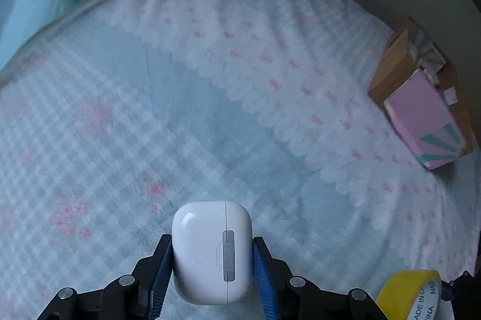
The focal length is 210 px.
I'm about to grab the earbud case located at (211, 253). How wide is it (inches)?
Approximately 1.5 inches.

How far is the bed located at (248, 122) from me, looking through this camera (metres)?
0.189 metres or so.

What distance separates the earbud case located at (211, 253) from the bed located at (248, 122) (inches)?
Estimated: 5.3 inches.

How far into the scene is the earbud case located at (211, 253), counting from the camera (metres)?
About 0.095 metres.

